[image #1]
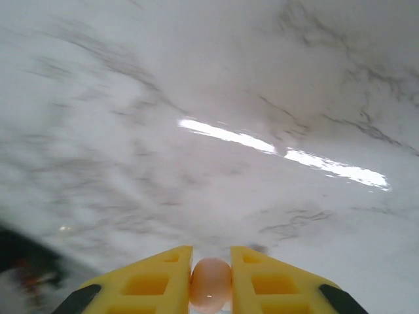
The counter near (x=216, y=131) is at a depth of 13.8 cm.
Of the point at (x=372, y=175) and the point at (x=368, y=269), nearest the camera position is the point at (x=372, y=175).
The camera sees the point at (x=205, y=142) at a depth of 14.4 cm.
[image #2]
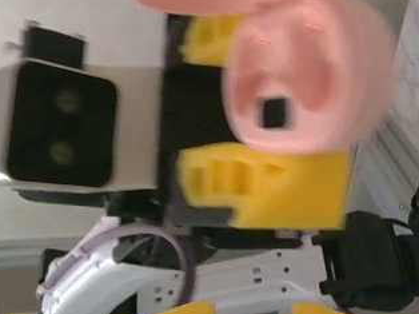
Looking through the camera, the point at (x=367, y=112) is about 11.1 cm away.
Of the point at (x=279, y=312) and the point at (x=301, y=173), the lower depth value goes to the point at (x=301, y=173).
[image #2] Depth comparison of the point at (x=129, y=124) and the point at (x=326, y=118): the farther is the point at (x=129, y=124).
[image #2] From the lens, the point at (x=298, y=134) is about 12.4 cm away.
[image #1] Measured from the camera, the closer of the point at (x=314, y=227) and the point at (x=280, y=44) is the point at (x=280, y=44).
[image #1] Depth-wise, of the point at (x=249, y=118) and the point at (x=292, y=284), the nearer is the point at (x=292, y=284).
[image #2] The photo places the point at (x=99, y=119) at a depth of 19.4 cm.
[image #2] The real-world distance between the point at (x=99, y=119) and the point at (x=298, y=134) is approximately 9.4 cm.
